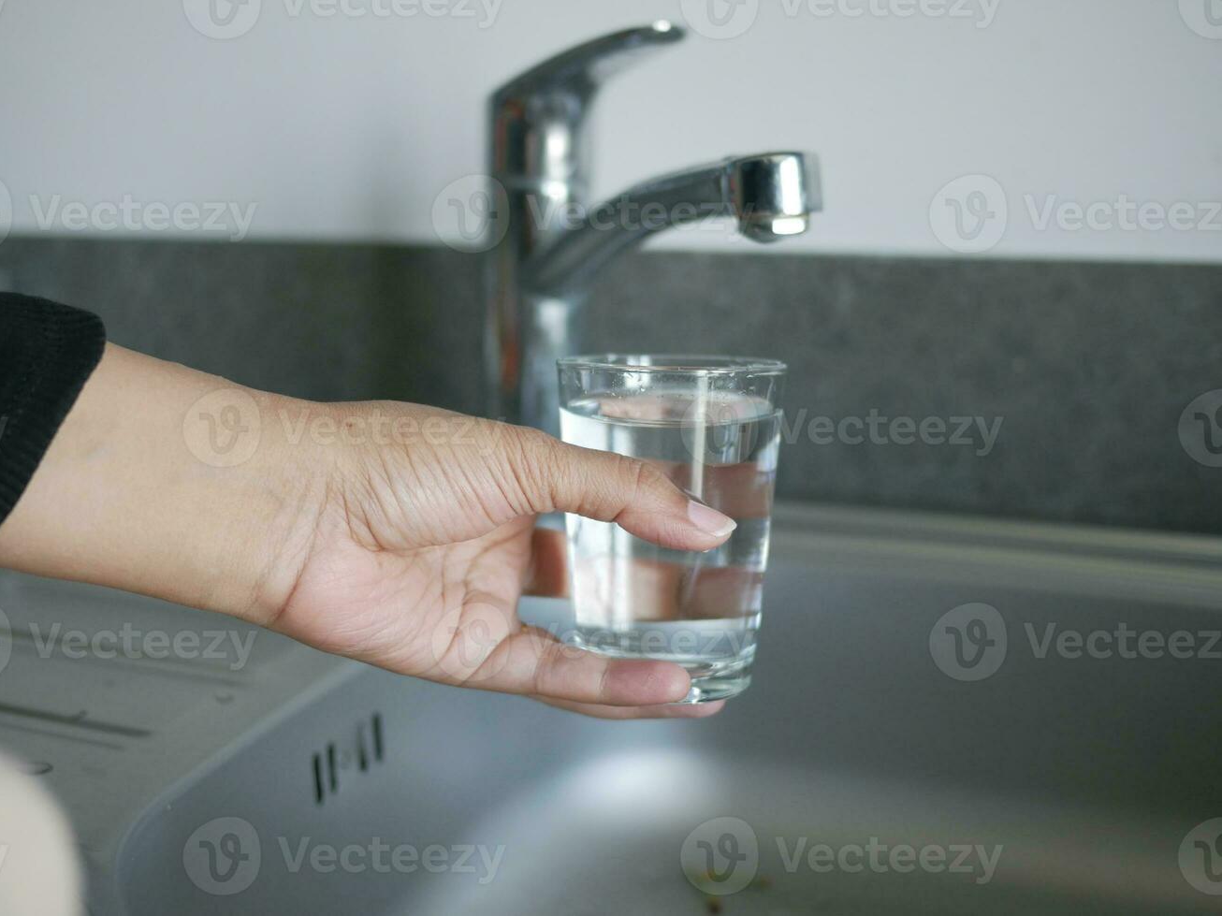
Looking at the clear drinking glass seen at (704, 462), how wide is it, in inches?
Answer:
2.3 in
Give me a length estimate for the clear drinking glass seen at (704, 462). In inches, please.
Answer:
3.9 in
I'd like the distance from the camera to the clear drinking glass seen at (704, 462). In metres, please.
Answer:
0.487 m
